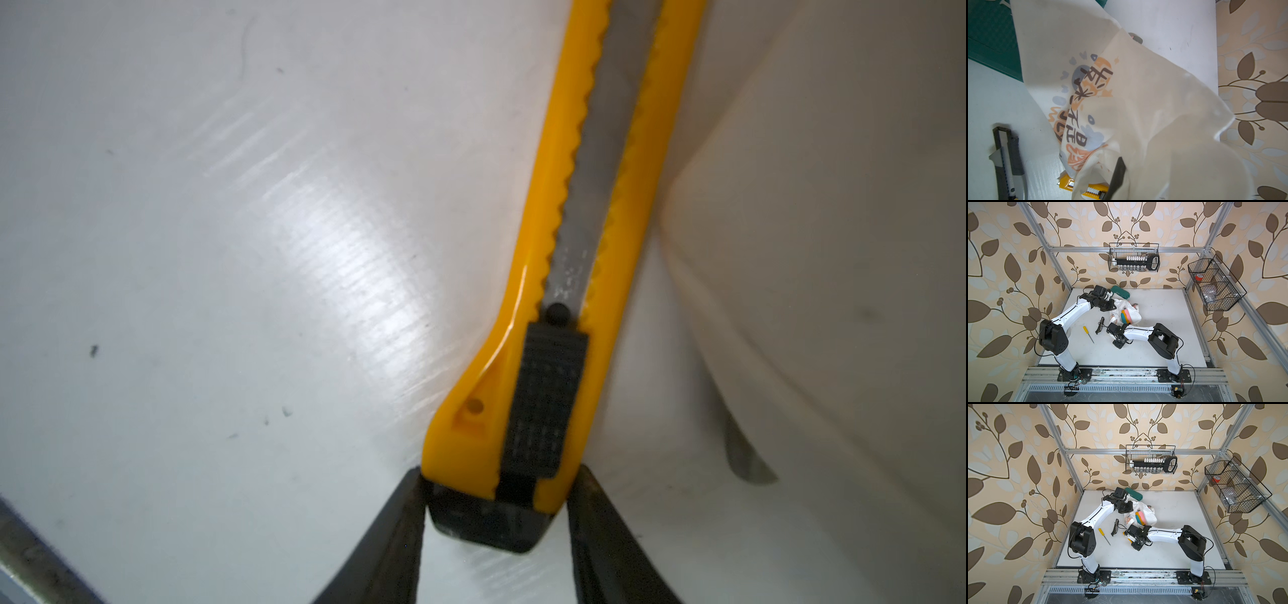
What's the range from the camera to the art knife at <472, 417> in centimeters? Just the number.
8.3

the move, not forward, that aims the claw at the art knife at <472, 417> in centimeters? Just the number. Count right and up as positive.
-0.5, 2.6

